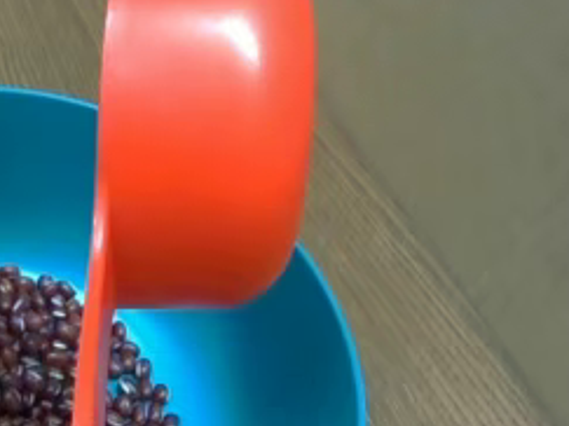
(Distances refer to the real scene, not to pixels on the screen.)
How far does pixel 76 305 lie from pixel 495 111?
0.917ft

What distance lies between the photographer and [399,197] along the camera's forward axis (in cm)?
50.2

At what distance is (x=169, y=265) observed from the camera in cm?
10.7

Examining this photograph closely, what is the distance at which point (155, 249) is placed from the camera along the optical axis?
105 millimetres

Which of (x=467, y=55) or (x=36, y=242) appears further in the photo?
(x=467, y=55)

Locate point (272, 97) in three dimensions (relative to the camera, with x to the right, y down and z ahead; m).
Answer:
(-0.002, -0.015, 0.103)

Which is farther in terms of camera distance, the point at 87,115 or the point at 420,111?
the point at 420,111

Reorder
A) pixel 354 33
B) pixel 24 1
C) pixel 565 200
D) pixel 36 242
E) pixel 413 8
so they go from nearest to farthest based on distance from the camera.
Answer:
pixel 36 242, pixel 565 200, pixel 24 1, pixel 413 8, pixel 354 33

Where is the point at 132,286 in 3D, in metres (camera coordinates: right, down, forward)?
(-0.022, 0.011, 0.109)

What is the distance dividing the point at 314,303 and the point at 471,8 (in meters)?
0.284

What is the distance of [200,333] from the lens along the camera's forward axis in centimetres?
25.9

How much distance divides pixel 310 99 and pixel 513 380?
0.354 m

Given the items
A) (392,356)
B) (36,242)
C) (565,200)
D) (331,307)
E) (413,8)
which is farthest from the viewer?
(413,8)

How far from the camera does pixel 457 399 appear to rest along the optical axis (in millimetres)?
396

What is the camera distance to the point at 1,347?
227mm

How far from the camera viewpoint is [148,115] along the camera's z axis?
0.323ft

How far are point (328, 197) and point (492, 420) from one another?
0.150 meters

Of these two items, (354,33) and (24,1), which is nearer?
(24,1)

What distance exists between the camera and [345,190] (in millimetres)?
483

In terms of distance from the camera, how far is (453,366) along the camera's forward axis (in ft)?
1.353

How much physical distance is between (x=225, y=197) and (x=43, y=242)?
0.174 meters

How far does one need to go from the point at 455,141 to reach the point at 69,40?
9.30 inches

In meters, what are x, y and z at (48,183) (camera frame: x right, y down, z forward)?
(-0.080, -0.010, 0.250)
